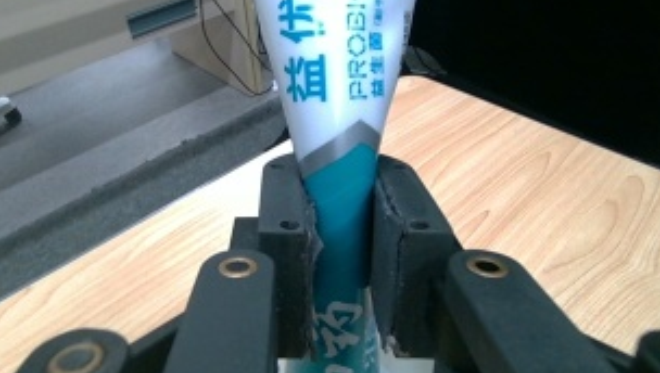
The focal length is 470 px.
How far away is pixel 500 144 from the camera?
0.434 metres

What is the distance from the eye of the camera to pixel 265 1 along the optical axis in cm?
8.3

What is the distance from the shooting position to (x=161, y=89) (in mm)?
1716

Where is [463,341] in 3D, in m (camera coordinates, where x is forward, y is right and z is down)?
(0.073, 0.019, 0.023)

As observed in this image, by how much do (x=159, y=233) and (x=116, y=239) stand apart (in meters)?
0.034

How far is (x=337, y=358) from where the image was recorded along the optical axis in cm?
9.8

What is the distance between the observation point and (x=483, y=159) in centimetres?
41.7

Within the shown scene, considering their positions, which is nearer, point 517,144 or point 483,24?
point 517,144

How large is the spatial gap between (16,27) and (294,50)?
126.0cm

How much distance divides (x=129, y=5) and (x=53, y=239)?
65.6 centimetres

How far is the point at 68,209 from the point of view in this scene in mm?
1243

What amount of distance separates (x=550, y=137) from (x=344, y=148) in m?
0.404

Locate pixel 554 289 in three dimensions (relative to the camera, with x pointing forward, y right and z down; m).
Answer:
(0.317, 0.142, 0.065)

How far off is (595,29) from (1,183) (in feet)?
5.277

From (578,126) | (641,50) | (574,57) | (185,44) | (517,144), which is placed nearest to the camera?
(517,144)

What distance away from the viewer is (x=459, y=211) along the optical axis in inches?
14.61

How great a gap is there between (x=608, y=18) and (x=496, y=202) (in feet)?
2.757

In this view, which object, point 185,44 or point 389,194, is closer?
point 389,194

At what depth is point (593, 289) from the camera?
31.7 centimetres

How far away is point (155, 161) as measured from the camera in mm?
1397

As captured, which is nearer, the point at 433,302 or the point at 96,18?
the point at 433,302

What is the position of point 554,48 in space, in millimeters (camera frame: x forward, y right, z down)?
(1119, 512, -318)

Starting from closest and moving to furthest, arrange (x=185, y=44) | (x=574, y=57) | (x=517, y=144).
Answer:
(x=517, y=144) < (x=574, y=57) < (x=185, y=44)
